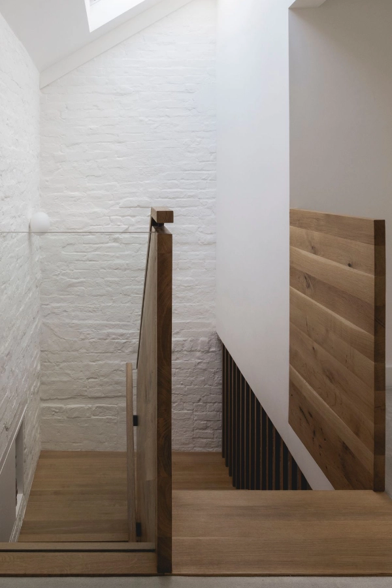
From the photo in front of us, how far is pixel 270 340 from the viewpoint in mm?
3025

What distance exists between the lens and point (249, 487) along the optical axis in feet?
13.1

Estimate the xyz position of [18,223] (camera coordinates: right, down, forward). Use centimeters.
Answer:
(-113, -45, 367)

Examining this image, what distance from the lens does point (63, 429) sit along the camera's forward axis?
1893mm

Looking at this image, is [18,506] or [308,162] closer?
[18,506]

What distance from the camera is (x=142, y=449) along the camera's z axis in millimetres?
1769

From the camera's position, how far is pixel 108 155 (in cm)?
471

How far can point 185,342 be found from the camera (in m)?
4.97

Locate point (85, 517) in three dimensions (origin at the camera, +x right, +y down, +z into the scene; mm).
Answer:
(-368, 745, 1923)

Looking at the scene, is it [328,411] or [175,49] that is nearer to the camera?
[328,411]

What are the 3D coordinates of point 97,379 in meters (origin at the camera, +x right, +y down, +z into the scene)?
(-0.31, 0.27, 1.84)

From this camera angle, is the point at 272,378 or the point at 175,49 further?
the point at 175,49

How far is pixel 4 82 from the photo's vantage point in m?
3.31

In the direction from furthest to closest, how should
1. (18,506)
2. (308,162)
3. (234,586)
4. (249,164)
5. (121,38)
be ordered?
1. (121,38)
2. (249,164)
3. (308,162)
4. (18,506)
5. (234,586)

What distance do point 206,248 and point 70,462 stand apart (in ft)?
10.4

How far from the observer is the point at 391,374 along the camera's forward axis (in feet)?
9.98

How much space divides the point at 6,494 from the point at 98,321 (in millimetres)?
620

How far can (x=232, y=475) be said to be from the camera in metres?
4.55

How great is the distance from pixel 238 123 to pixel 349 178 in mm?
1318

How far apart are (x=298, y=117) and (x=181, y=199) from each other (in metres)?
2.28

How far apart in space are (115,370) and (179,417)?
11.0ft

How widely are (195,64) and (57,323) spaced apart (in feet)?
11.7

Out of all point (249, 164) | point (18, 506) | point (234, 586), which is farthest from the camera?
point (249, 164)
